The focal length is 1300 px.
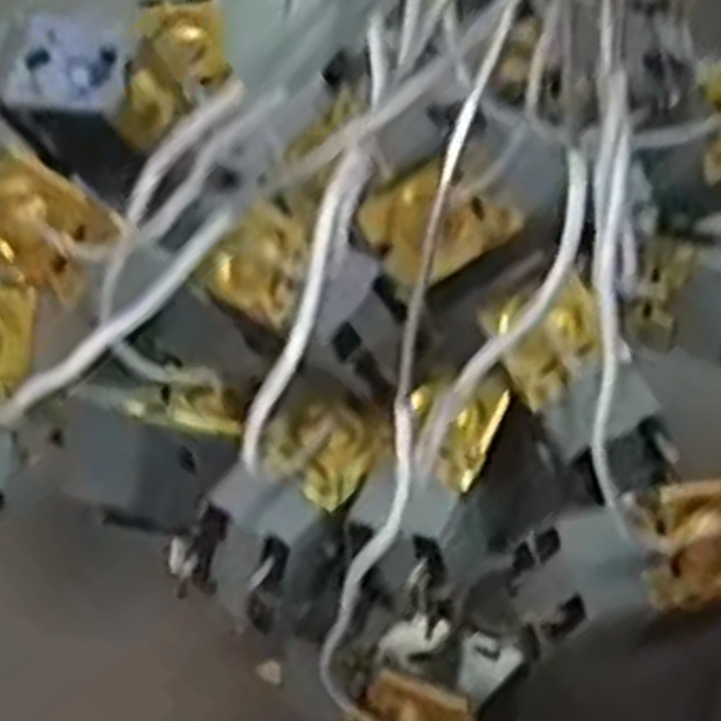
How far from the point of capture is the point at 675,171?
0.310m

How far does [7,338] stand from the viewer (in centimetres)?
28.5

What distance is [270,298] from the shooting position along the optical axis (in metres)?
0.284

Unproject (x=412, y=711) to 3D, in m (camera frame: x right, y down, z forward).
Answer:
(0.011, 0.076, 0.276)

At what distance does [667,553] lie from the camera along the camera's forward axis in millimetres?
248

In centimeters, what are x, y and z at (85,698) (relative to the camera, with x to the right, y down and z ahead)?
(-10.2, 12.5, 47.3)

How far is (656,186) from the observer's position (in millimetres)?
314

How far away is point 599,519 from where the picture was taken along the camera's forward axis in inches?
9.50

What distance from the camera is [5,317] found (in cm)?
28.6

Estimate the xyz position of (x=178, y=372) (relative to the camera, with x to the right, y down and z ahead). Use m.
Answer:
(-0.042, 0.003, 0.299)

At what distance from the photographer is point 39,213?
291 millimetres

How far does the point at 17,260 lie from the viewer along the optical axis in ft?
0.959

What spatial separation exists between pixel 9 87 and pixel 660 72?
147 millimetres

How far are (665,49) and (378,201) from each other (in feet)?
0.243

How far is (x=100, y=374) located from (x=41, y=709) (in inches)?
8.50
